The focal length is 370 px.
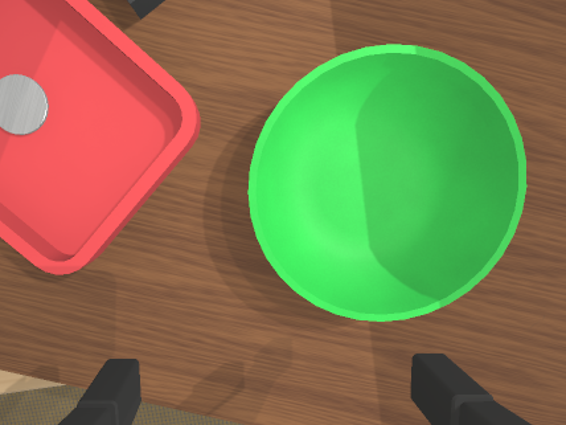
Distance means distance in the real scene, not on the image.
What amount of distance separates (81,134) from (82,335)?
97mm

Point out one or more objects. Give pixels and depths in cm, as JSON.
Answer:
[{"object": "bowl", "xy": [388, 183], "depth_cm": 17.4}, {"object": "coin", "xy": [19, 105], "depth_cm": 14.9}, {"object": "tray", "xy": [76, 138], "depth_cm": 15.6}]

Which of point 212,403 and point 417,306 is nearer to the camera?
point 417,306

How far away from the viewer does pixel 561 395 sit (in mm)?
200

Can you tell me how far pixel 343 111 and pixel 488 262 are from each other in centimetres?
8.4

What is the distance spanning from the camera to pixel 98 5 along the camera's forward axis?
0.154 metres

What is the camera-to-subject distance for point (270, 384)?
0.599 ft

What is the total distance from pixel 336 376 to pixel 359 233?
0.073m

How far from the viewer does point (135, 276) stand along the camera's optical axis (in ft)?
0.554

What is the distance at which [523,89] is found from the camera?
0.180m

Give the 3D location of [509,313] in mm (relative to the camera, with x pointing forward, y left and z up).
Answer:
(192, -106, -48)

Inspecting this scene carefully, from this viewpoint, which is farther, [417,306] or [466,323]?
[466,323]

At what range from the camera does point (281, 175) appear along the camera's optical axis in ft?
0.527

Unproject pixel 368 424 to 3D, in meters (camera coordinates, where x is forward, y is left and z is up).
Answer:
(0.191, -0.042, -0.106)

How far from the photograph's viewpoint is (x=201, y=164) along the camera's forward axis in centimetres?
16.7

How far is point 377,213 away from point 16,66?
0.173 m

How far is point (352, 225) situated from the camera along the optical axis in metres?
0.174
